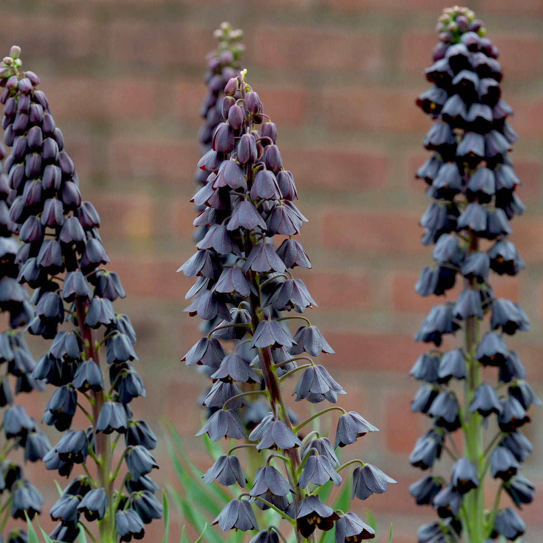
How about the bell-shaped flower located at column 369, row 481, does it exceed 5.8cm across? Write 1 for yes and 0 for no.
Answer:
0
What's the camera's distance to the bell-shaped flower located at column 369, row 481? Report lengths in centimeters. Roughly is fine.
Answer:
About 67cm
